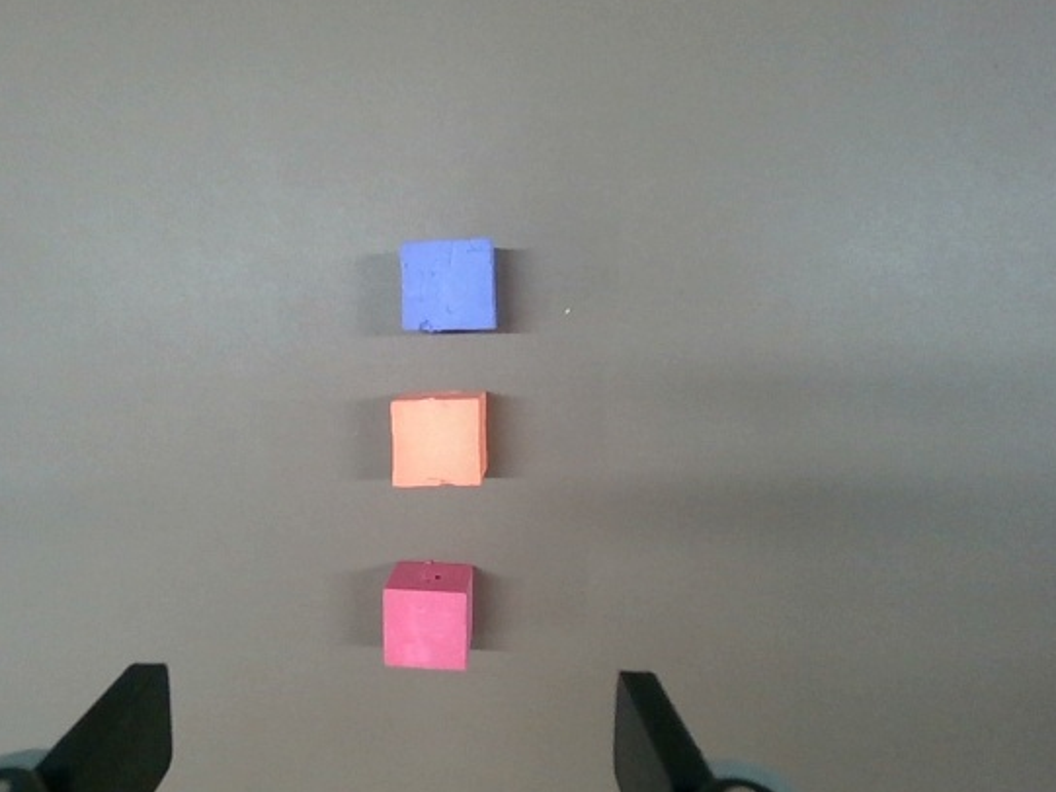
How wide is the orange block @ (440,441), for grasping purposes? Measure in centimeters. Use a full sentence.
From the image, the width of the orange block @ (440,441) is estimated at 6.6 centimeters.
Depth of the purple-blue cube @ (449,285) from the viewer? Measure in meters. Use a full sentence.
The estimated depth of the purple-blue cube @ (449,285) from the camera is 0.504 meters.
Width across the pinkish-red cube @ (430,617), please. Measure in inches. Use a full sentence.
A gripper closing on the pinkish-red cube @ (430,617) needs an opening of about 2.5 inches.
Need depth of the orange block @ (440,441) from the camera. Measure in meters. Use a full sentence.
Along the camera's viewing axis, the orange block @ (440,441) is 0.519 meters out.
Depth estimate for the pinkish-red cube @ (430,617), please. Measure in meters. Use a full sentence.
The depth of the pinkish-red cube @ (430,617) is 0.540 meters.
